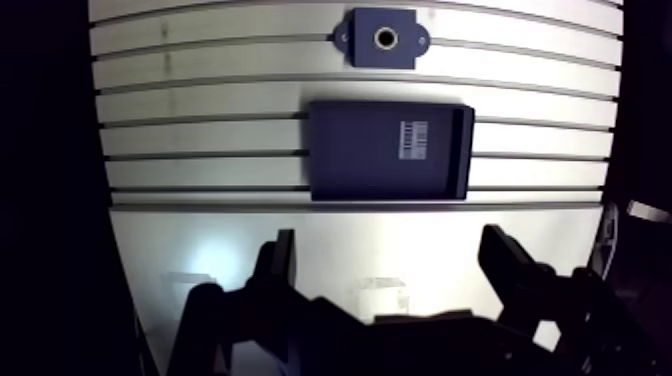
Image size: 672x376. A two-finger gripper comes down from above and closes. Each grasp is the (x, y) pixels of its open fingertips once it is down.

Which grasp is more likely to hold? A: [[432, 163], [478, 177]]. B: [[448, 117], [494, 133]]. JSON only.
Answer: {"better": "A", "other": "off_balance"}

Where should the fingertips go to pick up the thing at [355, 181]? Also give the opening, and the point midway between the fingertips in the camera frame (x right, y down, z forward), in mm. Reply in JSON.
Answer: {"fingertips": [[374, 150], [379, 210]], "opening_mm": 87, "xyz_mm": [74, -14, 513]}

